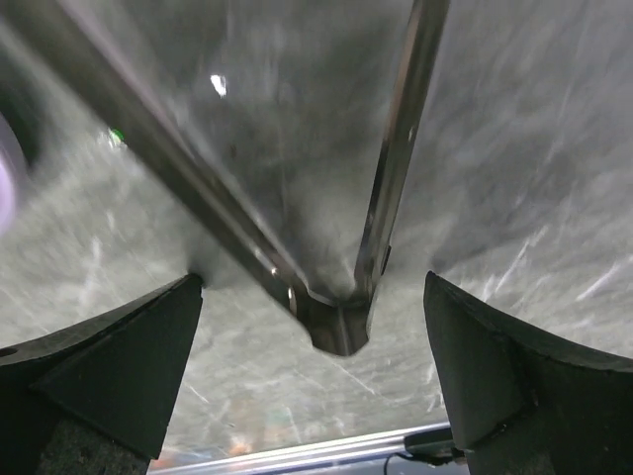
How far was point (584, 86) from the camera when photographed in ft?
0.316

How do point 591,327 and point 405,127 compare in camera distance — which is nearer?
point 405,127

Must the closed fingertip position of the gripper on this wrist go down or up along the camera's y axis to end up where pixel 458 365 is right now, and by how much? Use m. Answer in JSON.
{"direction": "down", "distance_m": 0.018}

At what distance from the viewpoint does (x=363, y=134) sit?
10.4 cm

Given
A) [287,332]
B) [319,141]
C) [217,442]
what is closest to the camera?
[319,141]

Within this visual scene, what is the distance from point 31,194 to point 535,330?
0.143 meters

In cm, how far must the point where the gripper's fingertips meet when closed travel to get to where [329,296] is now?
1.6

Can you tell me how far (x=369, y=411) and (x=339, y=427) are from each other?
0.134 feet

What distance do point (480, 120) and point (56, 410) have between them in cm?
11.4

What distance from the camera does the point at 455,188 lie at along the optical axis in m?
0.120

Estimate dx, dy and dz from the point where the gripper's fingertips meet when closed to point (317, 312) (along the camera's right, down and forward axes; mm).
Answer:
(3, 14, 17)

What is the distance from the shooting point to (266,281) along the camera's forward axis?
0.152m

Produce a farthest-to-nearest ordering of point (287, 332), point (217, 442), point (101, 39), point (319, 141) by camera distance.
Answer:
point (217, 442), point (287, 332), point (319, 141), point (101, 39)

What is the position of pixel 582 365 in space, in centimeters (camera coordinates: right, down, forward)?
(4.2, 2.1, 6.2)

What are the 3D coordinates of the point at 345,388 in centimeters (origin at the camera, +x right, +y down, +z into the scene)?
(1.4, 9.4, 23.9)

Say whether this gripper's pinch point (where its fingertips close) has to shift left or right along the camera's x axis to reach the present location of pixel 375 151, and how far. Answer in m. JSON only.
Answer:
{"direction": "right", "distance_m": 0.020}

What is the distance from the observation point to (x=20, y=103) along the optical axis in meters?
0.093

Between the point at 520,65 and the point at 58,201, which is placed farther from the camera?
the point at 58,201

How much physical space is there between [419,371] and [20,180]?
0.675 ft

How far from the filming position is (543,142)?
108 millimetres

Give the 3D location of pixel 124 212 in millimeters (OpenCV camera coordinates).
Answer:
(-62, -7, 121)

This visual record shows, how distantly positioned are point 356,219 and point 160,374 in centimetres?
7.6

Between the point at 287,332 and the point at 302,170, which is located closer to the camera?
the point at 302,170

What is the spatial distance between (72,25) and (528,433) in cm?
12.2

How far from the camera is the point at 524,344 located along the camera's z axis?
0.080m

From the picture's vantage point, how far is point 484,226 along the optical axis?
5.24 inches

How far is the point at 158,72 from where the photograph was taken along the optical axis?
3.50 inches
